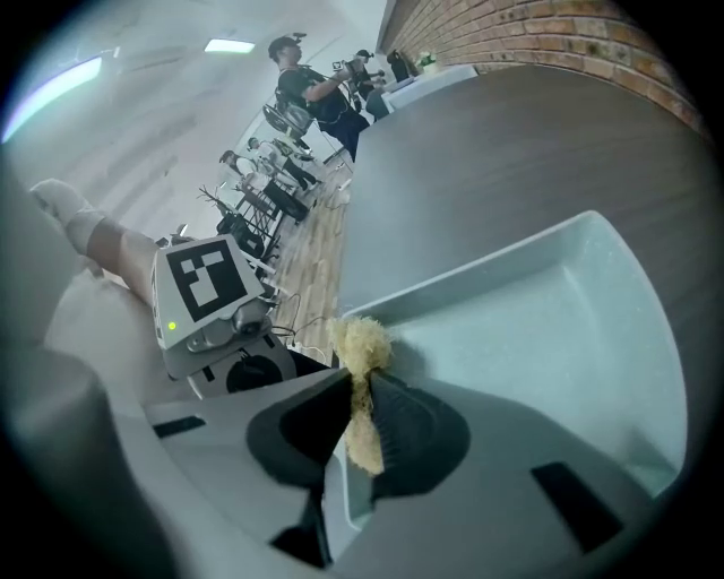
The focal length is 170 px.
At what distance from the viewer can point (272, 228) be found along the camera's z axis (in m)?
3.065

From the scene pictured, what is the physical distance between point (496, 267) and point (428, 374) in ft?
0.295

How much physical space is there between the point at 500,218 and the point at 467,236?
0.037m

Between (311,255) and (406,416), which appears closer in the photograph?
(406,416)

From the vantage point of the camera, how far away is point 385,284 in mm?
177

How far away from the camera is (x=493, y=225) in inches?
5.03

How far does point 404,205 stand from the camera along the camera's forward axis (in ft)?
0.693

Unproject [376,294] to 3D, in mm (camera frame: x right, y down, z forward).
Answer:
(16, 9, 178)

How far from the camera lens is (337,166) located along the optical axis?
9.672 feet

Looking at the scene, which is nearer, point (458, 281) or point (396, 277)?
point (458, 281)

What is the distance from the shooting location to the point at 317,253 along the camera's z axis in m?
1.866

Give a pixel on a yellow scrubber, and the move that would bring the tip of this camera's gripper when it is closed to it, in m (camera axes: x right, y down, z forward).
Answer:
[365, 338], offset (0.010, -0.018, 0.004)

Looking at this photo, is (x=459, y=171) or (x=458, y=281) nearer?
(x=458, y=281)

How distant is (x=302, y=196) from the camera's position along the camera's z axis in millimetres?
3409

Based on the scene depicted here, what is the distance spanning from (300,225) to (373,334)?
113.78 inches

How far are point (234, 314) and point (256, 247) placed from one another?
298.5cm

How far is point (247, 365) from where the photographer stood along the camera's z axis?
140 mm

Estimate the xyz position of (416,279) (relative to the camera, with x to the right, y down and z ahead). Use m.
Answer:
(0.053, -0.006, 0.156)
